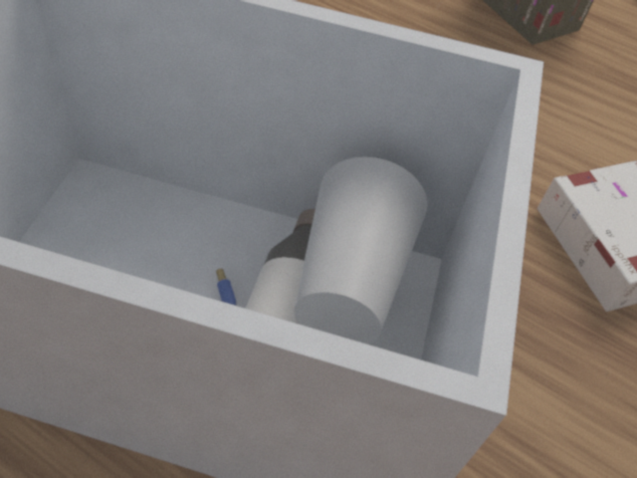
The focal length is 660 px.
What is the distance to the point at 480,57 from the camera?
33.9 centimetres

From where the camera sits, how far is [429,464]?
271 mm

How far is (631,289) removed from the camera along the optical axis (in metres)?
0.438

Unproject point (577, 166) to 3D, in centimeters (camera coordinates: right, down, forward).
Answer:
(21.3, -5.9, 54.3)

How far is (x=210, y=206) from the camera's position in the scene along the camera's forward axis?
0.477 metres

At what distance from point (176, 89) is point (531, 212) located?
280mm

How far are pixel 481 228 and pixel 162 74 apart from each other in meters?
0.217

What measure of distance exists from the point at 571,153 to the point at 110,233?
37.4 cm

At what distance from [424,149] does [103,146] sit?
0.767ft

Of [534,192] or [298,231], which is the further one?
[534,192]

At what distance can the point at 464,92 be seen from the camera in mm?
356

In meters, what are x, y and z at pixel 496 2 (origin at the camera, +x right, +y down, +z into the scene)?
(0.178, -0.237, 0.661)

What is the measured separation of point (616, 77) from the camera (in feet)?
2.038

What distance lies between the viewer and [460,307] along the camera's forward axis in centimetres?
31.5

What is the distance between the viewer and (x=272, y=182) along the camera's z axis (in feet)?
1.493

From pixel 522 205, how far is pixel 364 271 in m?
0.091

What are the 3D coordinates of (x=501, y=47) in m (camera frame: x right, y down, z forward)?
(0.175, -0.184, 0.633)

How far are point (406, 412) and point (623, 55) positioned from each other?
1.772 feet

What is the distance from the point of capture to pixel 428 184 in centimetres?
41.6
